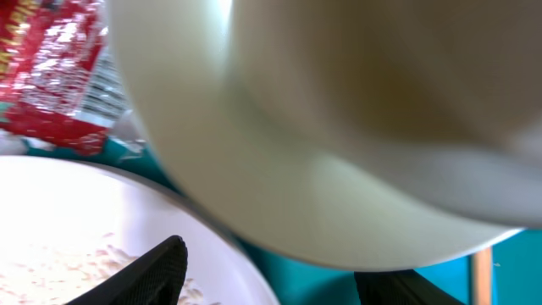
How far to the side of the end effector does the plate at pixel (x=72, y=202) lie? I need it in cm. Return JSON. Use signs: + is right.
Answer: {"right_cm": -8.1}
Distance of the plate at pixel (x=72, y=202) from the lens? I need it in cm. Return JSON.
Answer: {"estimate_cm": 11.1}
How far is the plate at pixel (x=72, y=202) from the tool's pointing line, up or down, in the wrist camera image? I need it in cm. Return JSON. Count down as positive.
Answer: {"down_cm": -0.5}
